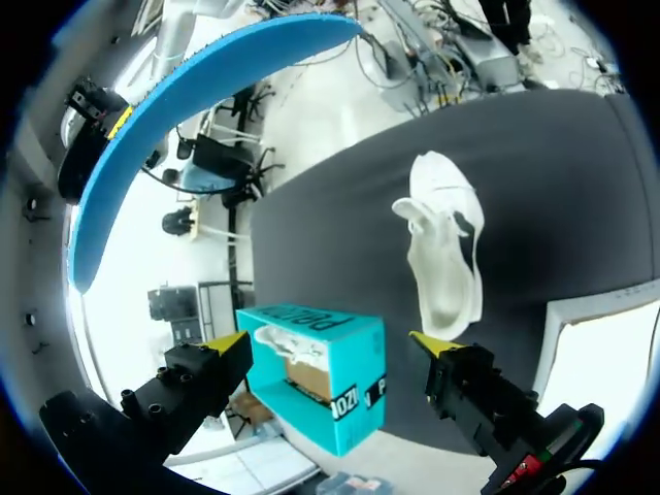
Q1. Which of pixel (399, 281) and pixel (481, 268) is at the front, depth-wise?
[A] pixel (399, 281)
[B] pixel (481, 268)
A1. [B]

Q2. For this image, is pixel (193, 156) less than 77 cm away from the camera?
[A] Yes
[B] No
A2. [B]

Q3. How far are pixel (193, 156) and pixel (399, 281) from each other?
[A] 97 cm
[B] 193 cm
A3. [B]

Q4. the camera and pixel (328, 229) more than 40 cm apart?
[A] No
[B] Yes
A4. [B]

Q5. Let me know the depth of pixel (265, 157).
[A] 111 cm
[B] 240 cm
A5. [B]

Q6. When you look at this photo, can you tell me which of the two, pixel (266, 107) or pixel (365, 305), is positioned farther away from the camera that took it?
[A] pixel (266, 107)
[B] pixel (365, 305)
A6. [A]

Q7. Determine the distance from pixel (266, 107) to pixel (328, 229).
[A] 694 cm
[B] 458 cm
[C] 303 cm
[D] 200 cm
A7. [C]

